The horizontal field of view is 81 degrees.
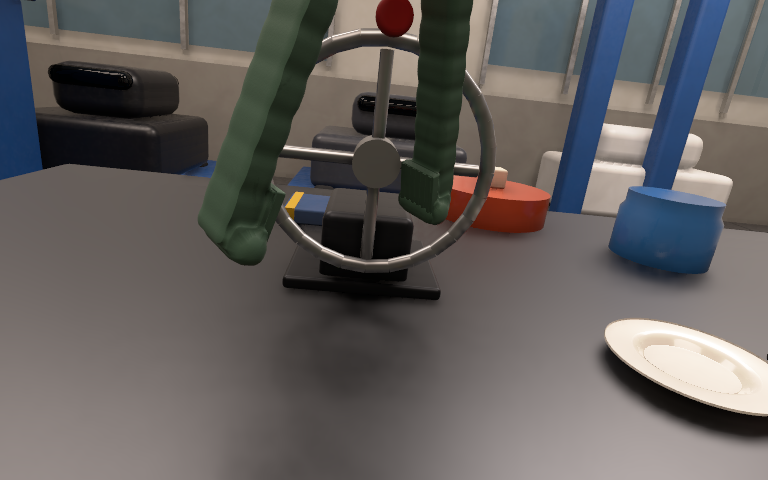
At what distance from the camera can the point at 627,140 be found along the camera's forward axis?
4.226 m

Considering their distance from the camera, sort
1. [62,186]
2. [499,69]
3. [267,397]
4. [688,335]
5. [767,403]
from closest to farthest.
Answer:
[267,397]
[767,403]
[688,335]
[62,186]
[499,69]

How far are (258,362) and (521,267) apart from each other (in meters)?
0.329

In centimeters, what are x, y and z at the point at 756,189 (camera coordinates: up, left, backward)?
(58.7, -433.2, -522.2)

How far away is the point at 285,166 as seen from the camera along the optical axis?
4.939 meters

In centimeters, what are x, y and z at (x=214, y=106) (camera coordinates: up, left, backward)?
(140.2, 178.0, -471.6)

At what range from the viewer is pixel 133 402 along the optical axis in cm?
23.9

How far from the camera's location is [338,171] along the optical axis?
3698 millimetres

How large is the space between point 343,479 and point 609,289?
0.375 metres

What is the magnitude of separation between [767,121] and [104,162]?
6.535 meters

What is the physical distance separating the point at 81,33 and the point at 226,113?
1.553 m

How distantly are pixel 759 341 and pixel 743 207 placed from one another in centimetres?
627.6

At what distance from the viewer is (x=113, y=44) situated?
14.810ft

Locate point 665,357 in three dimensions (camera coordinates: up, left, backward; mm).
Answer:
(-88, -212, -338)

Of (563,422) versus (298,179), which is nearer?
(563,422)

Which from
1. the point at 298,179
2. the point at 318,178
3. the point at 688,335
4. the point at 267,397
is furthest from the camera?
the point at 298,179

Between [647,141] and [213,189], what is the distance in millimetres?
4851

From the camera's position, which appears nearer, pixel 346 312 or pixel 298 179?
pixel 346 312

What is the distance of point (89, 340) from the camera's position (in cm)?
28.8

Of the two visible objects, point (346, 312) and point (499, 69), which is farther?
point (499, 69)

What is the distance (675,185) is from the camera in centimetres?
425.7

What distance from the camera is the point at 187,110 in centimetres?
471.8

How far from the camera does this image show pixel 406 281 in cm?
40.5
